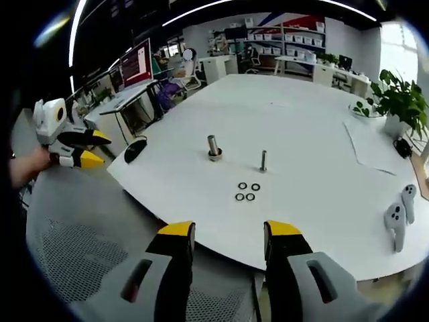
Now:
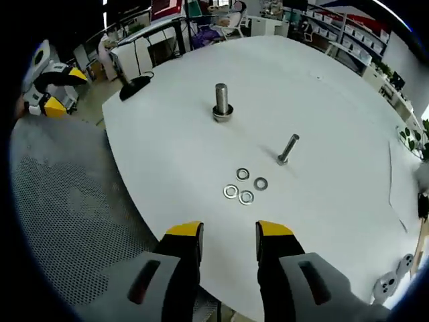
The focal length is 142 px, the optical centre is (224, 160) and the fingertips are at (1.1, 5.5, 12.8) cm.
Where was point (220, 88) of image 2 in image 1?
[211, 139]
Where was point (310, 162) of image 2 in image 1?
[282, 163]
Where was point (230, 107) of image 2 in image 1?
[219, 149]
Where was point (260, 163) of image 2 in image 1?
[250, 176]
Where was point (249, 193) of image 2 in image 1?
[251, 194]
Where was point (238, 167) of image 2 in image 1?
[238, 183]
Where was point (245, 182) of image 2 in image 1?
[246, 189]
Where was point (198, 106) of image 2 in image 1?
[194, 154]
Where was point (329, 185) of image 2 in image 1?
[301, 171]
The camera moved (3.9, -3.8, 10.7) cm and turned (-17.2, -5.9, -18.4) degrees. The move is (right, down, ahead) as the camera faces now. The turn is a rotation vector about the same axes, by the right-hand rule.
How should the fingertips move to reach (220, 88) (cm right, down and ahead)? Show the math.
In image 1: (211, 139)
Lens distortion: small
With the camera's turn undone = (211, 139) rotated by (17.2, 5.9, 18.4) degrees = (240, 92)
Disparity in x = 240 - 220 = 20 px
Pixels from centre = 240 - 224 = 16 px
Depth = (focal length · move right - pixels from centre · move ahead) / disparity = (142 · 3.9 - 16 · 10.7) / 20 = (553.8 - 171.2) / 20 = 382.6 / 20 = 19.1 cm
Right of the camera ≈ -0.5 cm
Down from the camera ≈ -10.6 cm
From the fingertips = (right, down, depth) - fingertips = (-0.5, -10.6, 19.1) - (1.1, 5.5, 12.8) = (-1.6, -16.1, 6.3) cm
Would closing now pinch that exact spot? no
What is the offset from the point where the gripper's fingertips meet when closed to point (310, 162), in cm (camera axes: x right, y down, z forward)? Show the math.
In image 1: (282, 163)
Lens distortion: too large to triangulate
Estimated depth ≈ 19.7 cm
Right of the camera ≈ 13.7 cm
Down from the camera ≈ 0.3 cm
From the fingertips = (right, down, depth) - fingertips = (13.7, 0.3, 19.7) - (1.1, 5.5, 12.8) = (12.6, -5.2, 6.9) cm
Would closing now pinch that exact spot? no
